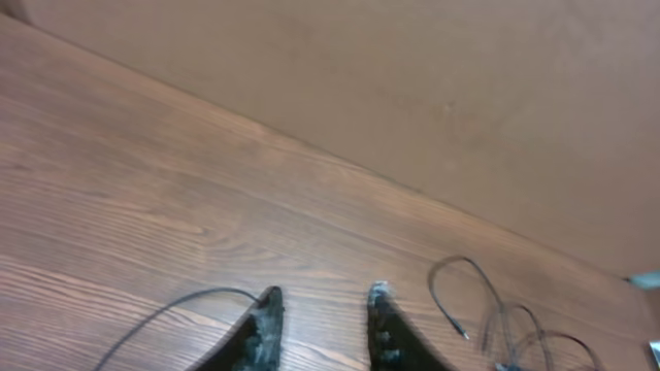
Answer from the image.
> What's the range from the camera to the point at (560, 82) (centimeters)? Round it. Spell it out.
fifty-one centimetres
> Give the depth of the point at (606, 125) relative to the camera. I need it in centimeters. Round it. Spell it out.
fifty-five centimetres
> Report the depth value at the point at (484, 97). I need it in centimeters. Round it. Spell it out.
fifty-five centimetres
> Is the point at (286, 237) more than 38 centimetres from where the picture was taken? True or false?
true
